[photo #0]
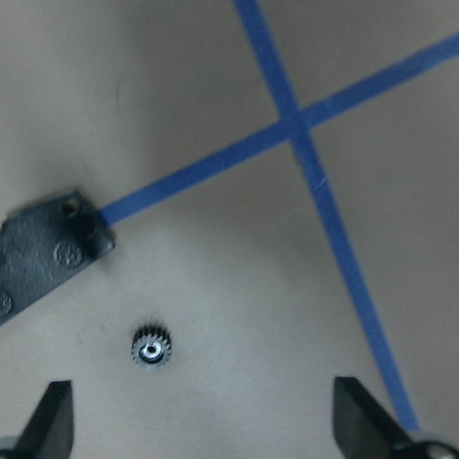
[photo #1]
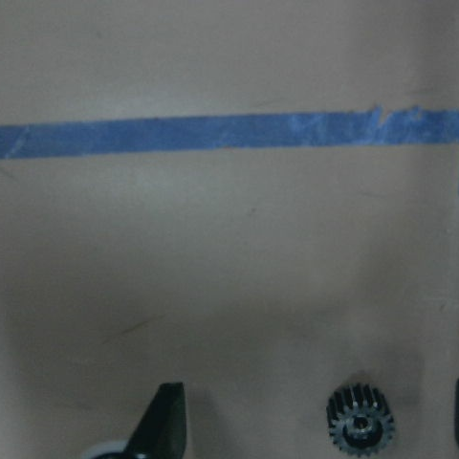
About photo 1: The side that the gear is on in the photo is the right.
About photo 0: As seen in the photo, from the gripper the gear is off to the left.
